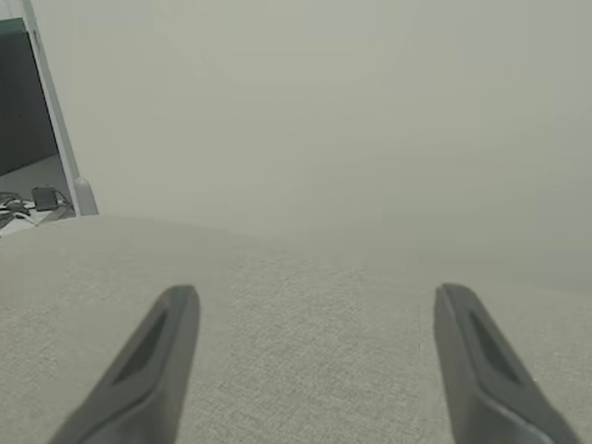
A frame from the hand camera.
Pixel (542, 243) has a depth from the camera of 65 cm.
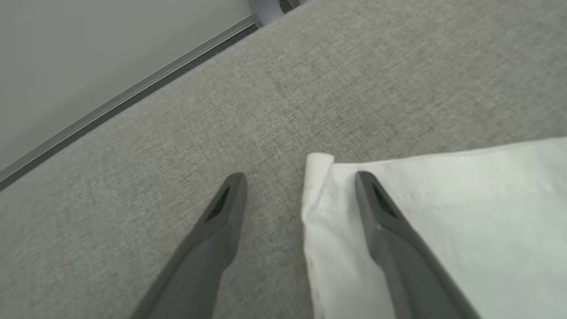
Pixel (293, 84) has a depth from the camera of 12 cm.
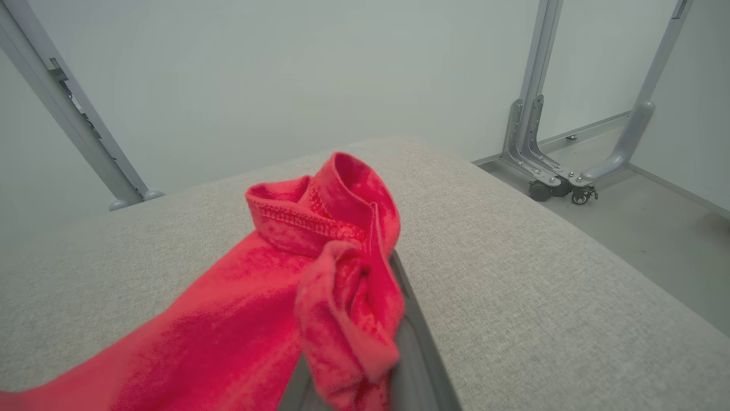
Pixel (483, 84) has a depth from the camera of 71 cm.
